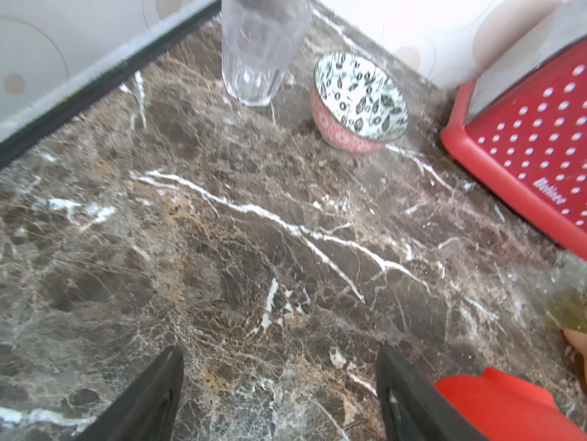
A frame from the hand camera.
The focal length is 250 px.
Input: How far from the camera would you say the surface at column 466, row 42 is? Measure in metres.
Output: 0.440
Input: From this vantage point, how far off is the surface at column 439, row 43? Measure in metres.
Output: 0.453
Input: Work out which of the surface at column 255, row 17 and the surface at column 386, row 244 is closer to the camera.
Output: surface at column 255, row 17
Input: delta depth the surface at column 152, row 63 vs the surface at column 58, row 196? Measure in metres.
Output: 0.079
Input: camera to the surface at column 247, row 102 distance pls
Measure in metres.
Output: 0.282
